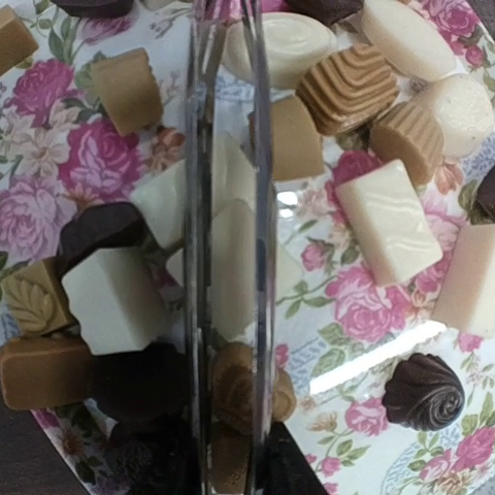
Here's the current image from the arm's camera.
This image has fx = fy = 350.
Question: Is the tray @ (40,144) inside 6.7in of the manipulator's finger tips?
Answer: Yes.

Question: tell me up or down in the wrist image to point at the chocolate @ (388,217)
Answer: up

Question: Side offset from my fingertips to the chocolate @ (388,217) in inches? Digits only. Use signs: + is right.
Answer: +1.8

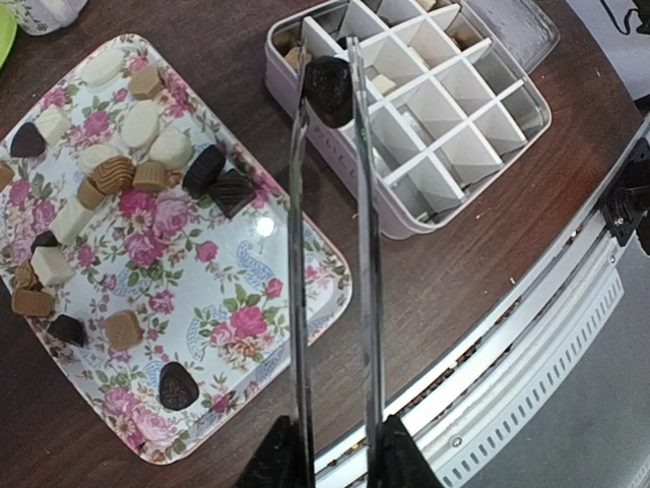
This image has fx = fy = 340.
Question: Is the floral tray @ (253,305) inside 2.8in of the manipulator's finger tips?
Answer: No.

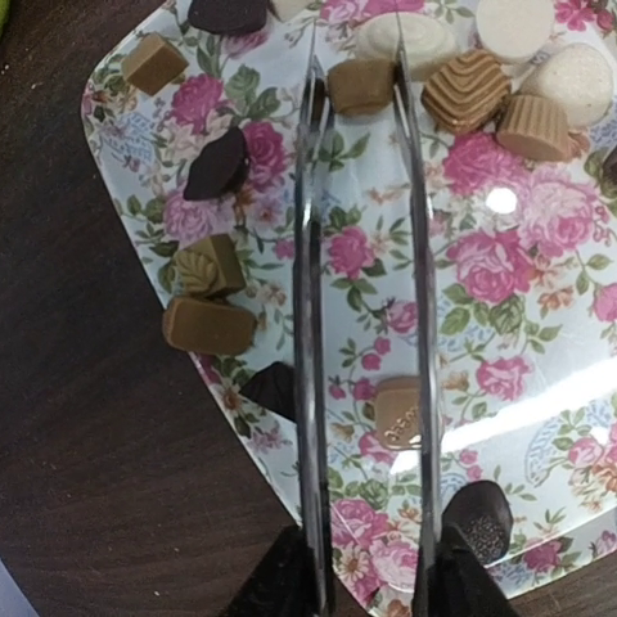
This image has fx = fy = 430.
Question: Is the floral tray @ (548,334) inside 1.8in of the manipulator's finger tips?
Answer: No.

